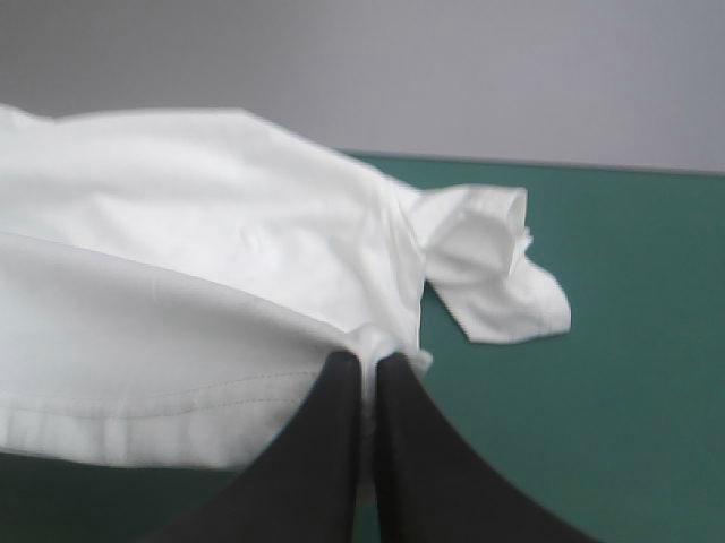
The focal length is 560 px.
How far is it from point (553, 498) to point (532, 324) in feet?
0.326

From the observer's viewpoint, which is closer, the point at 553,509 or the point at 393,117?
the point at 553,509

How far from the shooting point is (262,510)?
0.212 feet

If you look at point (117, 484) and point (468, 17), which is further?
point (468, 17)

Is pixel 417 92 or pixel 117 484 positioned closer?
pixel 117 484

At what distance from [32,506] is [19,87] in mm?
322

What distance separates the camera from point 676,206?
1.316ft

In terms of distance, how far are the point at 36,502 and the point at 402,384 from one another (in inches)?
11.98

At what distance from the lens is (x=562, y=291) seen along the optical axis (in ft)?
1.208

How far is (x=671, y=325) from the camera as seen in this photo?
358 millimetres

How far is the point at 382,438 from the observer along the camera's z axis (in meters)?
0.093

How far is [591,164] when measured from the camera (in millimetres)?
424

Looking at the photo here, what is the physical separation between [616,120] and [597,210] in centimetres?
9.7

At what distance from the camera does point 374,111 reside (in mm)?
450

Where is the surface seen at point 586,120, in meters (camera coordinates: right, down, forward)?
(0.179, -0.100, 0.449)

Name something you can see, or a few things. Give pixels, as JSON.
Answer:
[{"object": "sleeve", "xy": [486, 272]}, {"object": "T-shirt", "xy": [170, 317]}]

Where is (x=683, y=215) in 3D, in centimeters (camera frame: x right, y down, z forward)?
(22.7, -2.1, 39.8)

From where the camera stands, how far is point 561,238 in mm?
390
